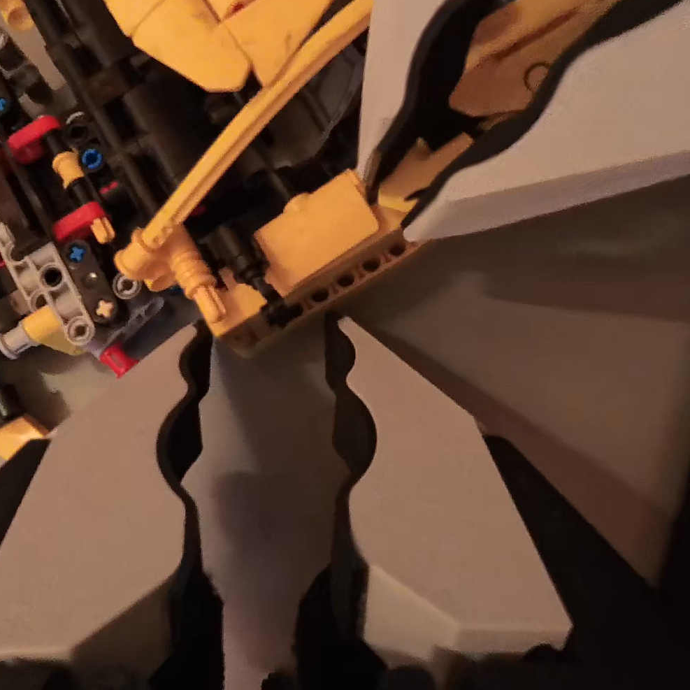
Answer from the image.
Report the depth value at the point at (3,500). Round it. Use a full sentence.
In camera coordinates, the point at (3,500) has a depth of 0.07 m.
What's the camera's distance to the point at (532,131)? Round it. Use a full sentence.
The estimated depth of the point at (532,131) from the camera is 0.08 m.
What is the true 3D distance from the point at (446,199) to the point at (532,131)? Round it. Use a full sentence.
Measured point to point, the point at (446,199) and the point at (532,131) are 0.02 m apart.
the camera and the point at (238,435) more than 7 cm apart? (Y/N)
Y.
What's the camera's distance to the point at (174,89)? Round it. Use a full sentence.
The point at (174,89) appears at a camera distance of 0.12 m.
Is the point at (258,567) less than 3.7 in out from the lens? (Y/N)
N.
